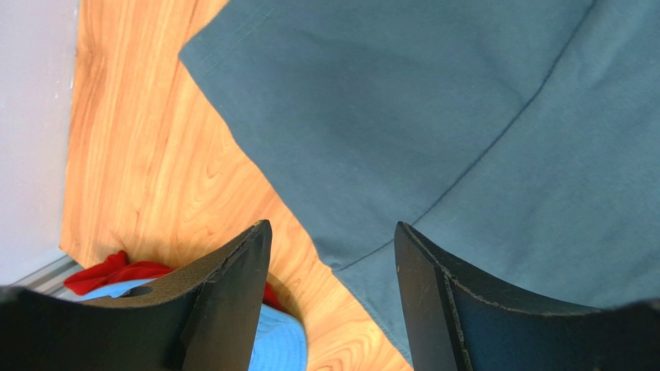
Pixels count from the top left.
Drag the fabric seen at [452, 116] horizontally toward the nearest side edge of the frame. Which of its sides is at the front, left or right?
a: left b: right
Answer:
b
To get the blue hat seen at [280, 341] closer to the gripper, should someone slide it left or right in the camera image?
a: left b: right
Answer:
b
